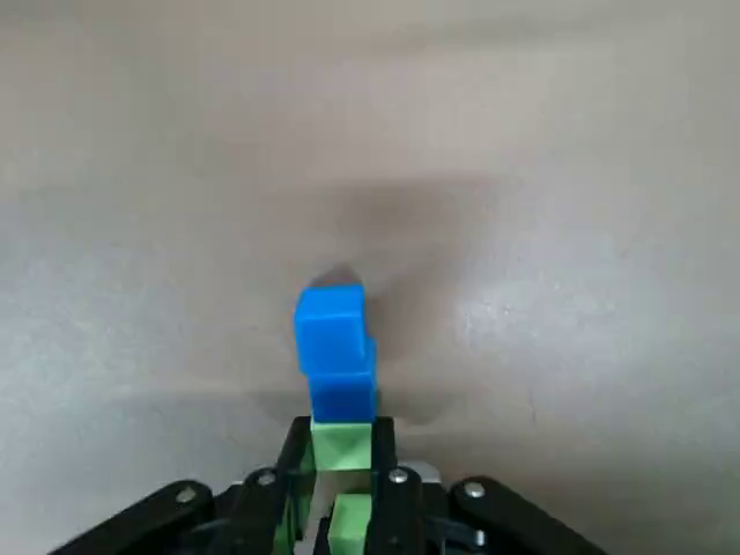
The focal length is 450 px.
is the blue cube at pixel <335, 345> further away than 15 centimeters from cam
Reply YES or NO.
NO

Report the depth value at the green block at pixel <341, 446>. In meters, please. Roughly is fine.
0.14 meters.

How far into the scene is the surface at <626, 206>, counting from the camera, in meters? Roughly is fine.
0.13 meters.

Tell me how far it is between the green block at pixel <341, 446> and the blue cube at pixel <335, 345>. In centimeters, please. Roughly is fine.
About 4 centimeters apart.

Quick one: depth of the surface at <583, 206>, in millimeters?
132 millimeters, roughly.

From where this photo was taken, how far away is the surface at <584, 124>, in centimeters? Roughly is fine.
Its depth is about 12 centimeters.

